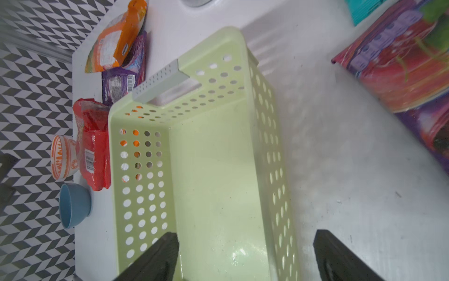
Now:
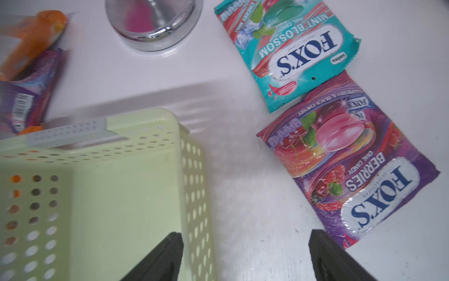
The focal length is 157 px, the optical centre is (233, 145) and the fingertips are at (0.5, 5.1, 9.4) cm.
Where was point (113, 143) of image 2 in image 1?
[189, 93]
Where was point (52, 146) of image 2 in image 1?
[148, 100]
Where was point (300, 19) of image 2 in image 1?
out of view
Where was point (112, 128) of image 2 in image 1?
[183, 67]
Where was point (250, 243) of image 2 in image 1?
[337, 205]
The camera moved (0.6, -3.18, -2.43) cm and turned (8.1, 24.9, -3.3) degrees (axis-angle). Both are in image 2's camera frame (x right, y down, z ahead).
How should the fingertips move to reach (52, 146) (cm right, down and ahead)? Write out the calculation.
Same point in image 1: (148, 100)
Lens distortion: small
With the camera's turn undone = (148, 100) rotated by (-8.1, -24.9, 3.3) degrees = (34, 100)
Shift in y = 100 - 146 = -46 px
Pixels from centre = 100 - 145 = -45 px
Depth = (focal length · move down - pixels from centre · move ahead) / shift = (157 · (-3.18) - (-45) · (-2.43)) / (-46) = (-499.26 - 109.35) / (-46) = -608.61 / (-46) = 13.2 cm
Right of the camera = (x - centre x) · depth / focal length = (52 - 233) · 13.2 / 157 = -15.2 cm
Down from the camera = (y - centre y) · depth / focal length = (146 - 145) · 13.2 / 157 = 0.1 cm
Offset = (right, down, depth) - fingertips = (-15.2, 0.1, 13.2) - (0.5, 5.1, 9.4) = (-15.7, -5.0, 3.8) cm
Between the fingers? no
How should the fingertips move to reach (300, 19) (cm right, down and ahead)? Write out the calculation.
Same point in image 1: out of view, so can't triangulate
Estimated depth ≈ 20.6 cm
Right of the camera ≈ 8.7 cm
Down from the camera ≈ -15.5 cm
Offset = (right, down, depth) - fingertips = (8.7, -15.5, 20.6) - (0.5, 5.1, 9.4) = (8.2, -20.6, 11.2) cm
Between the fingers? no
